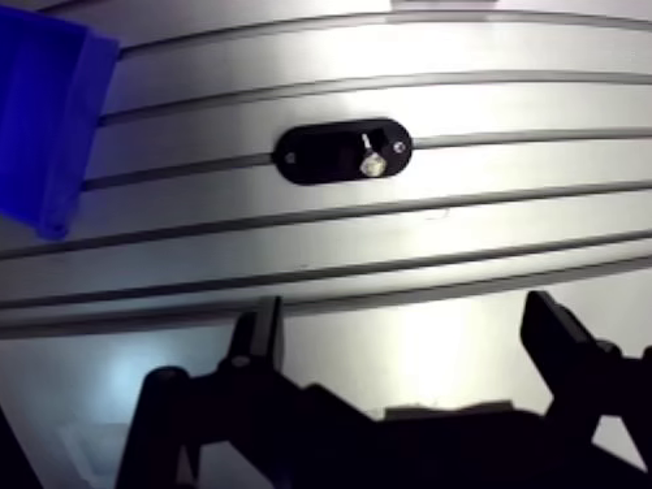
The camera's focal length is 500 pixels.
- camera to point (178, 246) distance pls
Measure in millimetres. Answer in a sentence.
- Measured from the camera, point (178, 246) is 399mm away.
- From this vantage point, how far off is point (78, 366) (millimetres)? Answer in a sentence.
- In this image, the depth of point (78, 366) is roughly 417mm.
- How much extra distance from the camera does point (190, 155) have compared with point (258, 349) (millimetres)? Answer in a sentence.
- How much farther point (190, 155) is than point (258, 349) from the camera: 243mm.
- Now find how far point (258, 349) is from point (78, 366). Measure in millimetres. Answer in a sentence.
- The direct distance between point (78, 366) and point (258, 349) works out to 366mm.
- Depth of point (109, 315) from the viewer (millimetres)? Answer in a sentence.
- Judging by eye, point (109, 315) is 417mm from the camera.
